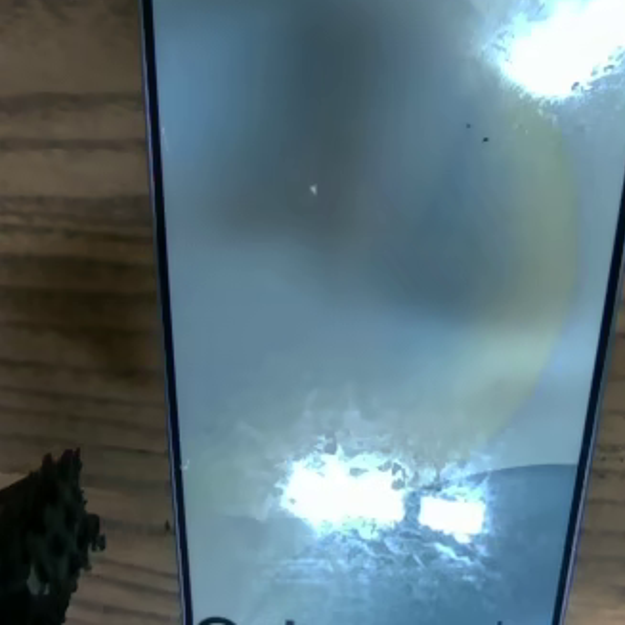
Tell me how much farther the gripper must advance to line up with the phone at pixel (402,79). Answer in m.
0.026 m
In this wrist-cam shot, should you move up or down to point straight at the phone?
up
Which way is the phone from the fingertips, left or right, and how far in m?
0.004 m right
